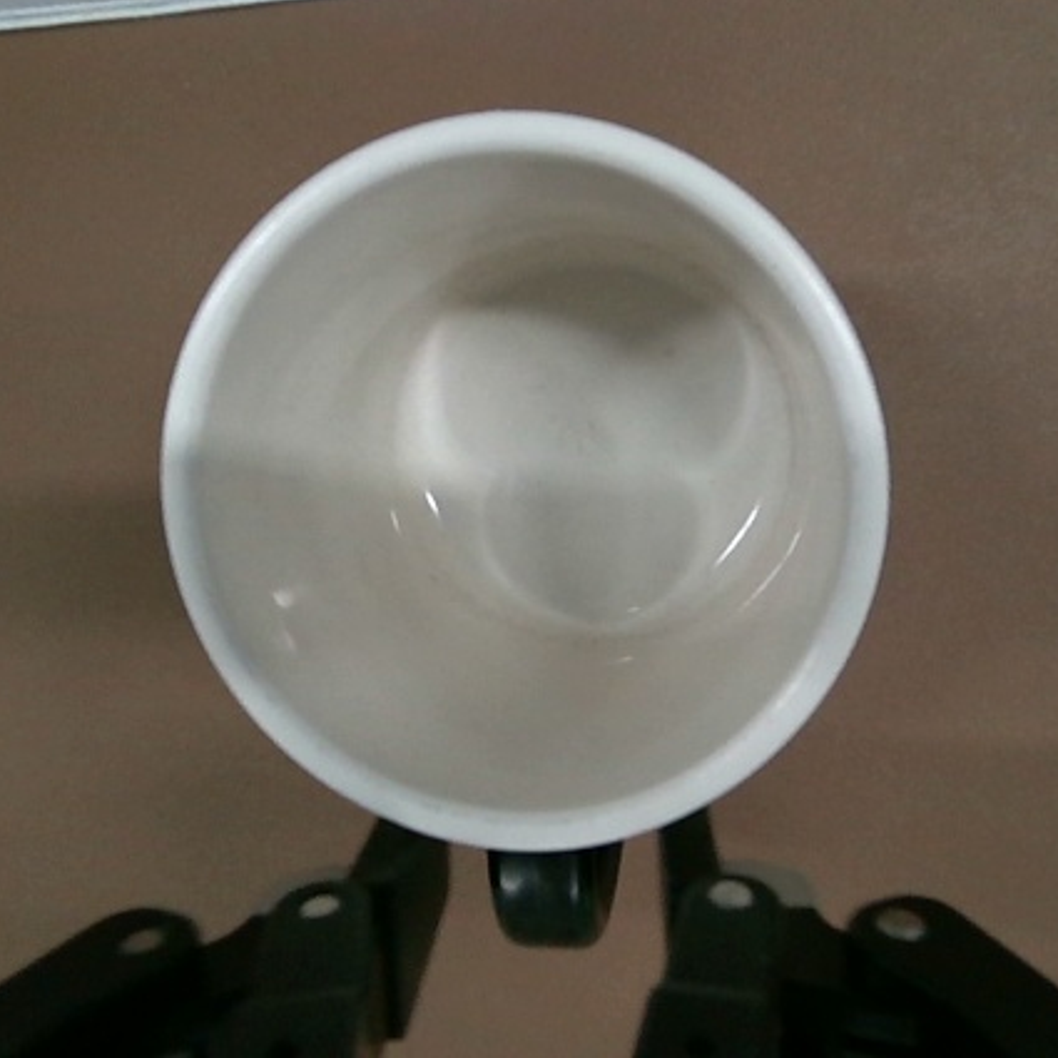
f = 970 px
<question>To be placed on the black handle, does the white mug have to go down or up in the frame?
1. down
2. up</question>
<answer>1. down</answer>
<question>Is the white mug more than 190 millimeters wide from edge to edge?
1. Yes
2. No</question>
<answer>2. No</answer>
